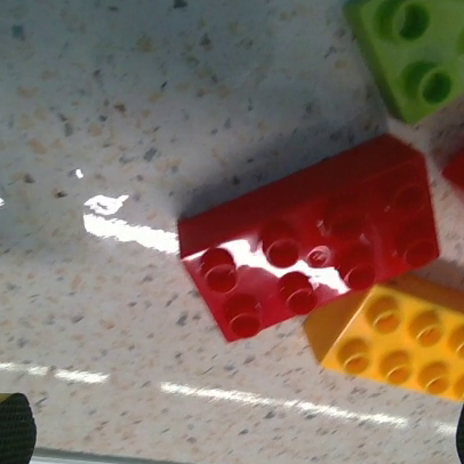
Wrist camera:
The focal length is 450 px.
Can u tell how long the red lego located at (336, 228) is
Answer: 6.1 cm.
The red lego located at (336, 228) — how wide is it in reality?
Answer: 3.4 cm.
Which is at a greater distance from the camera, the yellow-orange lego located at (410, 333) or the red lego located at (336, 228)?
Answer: The yellow-orange lego.
